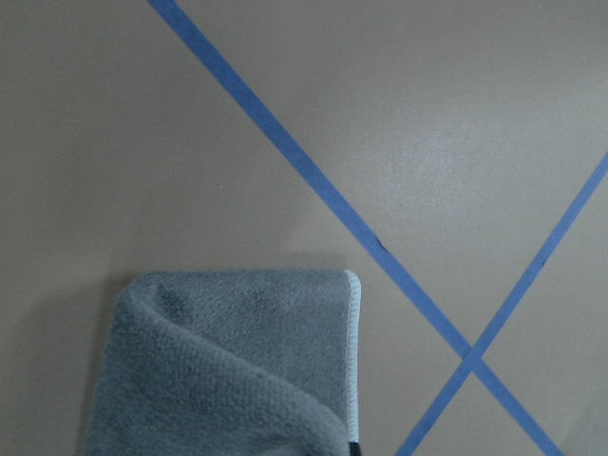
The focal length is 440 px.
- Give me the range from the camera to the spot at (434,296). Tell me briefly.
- The spot at (434,296) lies at roughly 26.6 centimeters from the camera.
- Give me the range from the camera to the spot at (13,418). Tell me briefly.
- The spot at (13,418) lies at roughly 18.7 centimeters from the camera.
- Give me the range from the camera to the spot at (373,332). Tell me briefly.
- The spot at (373,332) lies at roughly 24.8 centimeters from the camera.
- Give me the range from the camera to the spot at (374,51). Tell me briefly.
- The spot at (374,51) lies at roughly 25.1 centimeters from the camera.
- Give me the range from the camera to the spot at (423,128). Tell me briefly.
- The spot at (423,128) lies at roughly 26.3 centimeters from the camera.
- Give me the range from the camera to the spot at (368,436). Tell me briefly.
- The spot at (368,436) lies at roughly 24.5 centimeters from the camera.
